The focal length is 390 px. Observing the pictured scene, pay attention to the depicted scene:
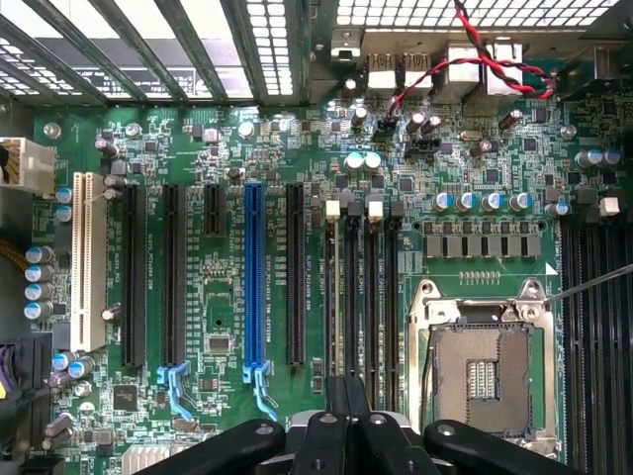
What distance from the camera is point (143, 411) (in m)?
0.196

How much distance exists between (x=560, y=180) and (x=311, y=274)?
142 millimetres

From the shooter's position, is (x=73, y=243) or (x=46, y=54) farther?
(x=73, y=243)

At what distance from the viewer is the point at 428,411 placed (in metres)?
0.199

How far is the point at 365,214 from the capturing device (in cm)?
19.9

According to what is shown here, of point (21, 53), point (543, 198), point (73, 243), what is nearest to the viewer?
point (21, 53)

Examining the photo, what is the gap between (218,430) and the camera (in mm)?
197

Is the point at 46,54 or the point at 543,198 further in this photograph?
the point at 543,198

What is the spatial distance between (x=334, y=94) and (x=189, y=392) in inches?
6.78

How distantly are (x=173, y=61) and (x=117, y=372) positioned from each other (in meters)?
0.165

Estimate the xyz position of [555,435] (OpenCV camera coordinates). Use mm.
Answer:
(124, 101, 200)

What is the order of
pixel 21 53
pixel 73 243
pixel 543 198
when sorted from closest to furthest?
pixel 21 53 → pixel 73 243 → pixel 543 198

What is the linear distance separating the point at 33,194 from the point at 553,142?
0.275 m

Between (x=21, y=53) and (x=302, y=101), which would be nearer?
(x=21, y=53)

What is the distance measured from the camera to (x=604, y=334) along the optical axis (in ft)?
0.660

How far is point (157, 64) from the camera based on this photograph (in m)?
0.162

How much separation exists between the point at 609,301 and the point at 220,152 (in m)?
0.218

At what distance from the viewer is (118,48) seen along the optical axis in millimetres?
203

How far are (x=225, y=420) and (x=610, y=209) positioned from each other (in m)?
0.217

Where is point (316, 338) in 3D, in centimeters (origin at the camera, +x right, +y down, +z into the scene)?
(0.1, 5.0, 20.0)

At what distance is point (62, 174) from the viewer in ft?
0.655

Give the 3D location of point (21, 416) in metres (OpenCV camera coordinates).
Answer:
(-0.114, 0.067, 0.149)

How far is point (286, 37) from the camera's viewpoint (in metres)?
0.140
